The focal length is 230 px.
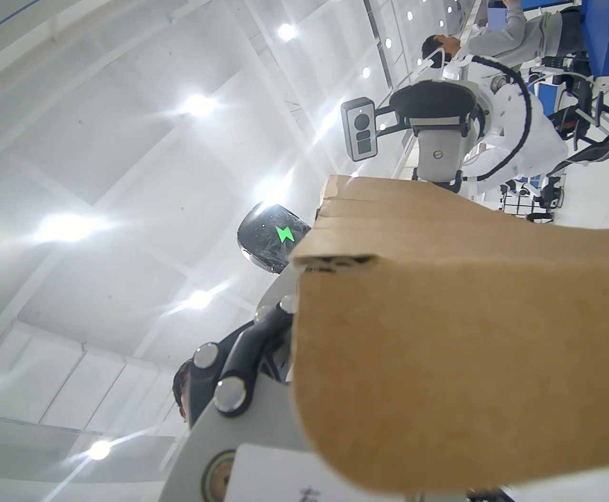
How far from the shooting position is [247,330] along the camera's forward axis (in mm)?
79

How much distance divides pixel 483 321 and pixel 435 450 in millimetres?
29

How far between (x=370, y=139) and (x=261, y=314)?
0.255 m

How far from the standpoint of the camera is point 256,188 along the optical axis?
3992 mm

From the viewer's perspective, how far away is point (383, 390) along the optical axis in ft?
0.158

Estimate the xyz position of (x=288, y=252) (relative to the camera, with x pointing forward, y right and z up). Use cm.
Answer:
(56.9, -5.5, -3.4)

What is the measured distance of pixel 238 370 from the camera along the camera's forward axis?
0.064 metres

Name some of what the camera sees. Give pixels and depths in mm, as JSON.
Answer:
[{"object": "glossy black rounded screen", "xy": [257, 242], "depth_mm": 550}, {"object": "brown corrugated cardboard carton", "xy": [427, 341], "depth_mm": 51}, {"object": "green lightning-bolt sign", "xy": [284, 235], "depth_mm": 557}, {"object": "white label", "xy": [266, 475], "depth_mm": 43}]

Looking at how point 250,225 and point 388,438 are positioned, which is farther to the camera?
point 250,225

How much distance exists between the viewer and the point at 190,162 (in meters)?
3.291

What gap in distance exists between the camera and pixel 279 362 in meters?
0.077

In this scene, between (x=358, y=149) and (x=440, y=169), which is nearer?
(x=440, y=169)

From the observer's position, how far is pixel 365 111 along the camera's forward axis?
0.826ft

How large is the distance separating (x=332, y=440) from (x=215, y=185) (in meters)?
3.954

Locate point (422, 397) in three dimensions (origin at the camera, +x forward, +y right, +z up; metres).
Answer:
(0.047, 0.024, -0.034)

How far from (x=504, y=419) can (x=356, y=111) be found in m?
0.278

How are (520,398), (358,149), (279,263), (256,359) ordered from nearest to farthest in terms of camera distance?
1. (520,398)
2. (256,359)
3. (358,149)
4. (279,263)

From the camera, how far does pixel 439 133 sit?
0.206 m
